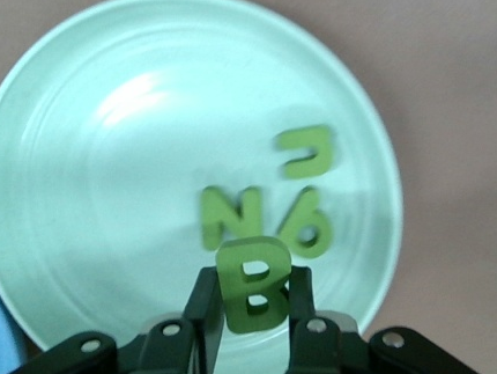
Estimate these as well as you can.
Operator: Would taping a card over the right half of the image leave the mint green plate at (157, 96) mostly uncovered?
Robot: Yes.
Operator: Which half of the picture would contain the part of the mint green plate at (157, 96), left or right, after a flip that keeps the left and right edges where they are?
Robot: Left.
